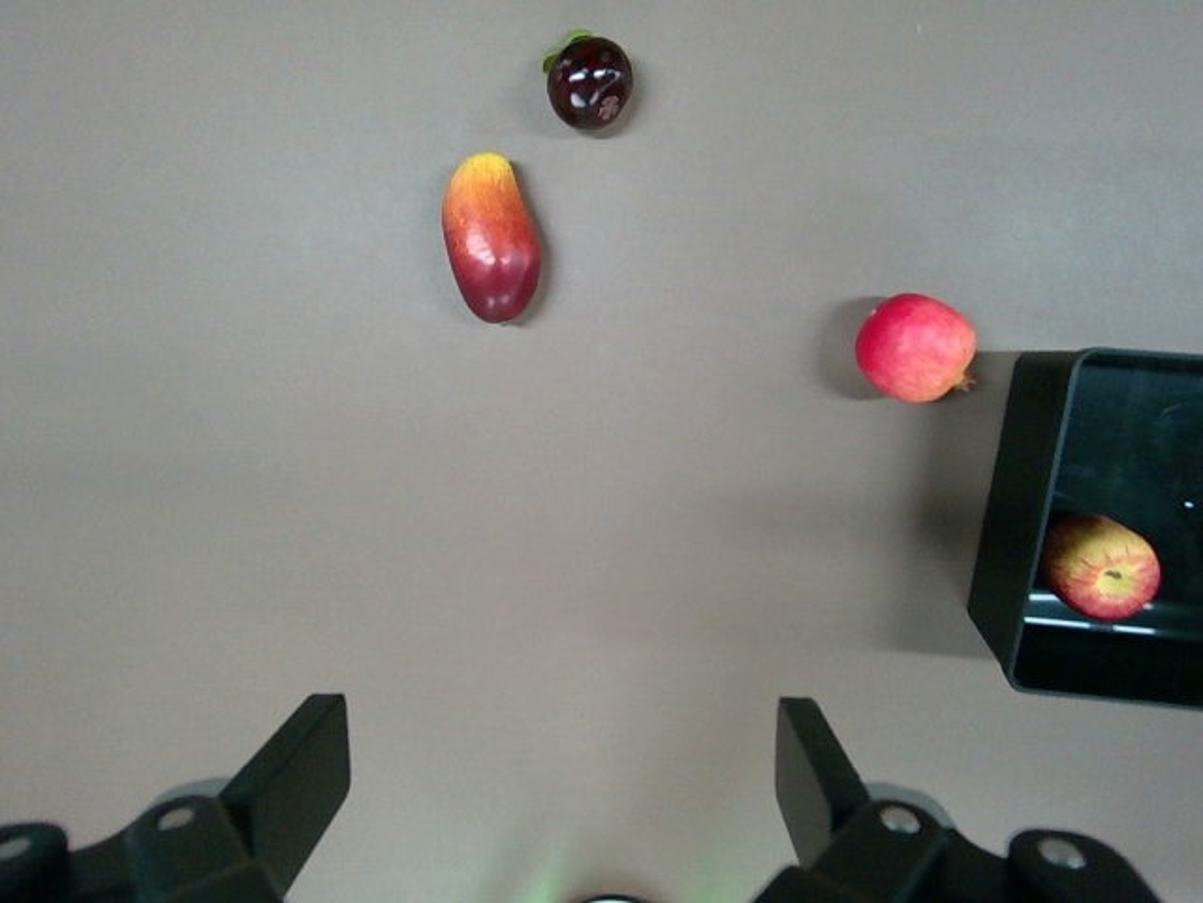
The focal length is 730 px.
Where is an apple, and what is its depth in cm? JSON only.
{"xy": [1100, 565], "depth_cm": 51.3}
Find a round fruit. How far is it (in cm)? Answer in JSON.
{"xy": [916, 348], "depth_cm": 49.4}
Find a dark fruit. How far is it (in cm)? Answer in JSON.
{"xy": [589, 81], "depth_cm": 49.4}
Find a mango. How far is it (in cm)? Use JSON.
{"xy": [489, 237], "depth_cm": 52.1}
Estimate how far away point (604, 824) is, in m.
0.680
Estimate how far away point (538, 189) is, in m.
0.561
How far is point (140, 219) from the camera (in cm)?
59.4
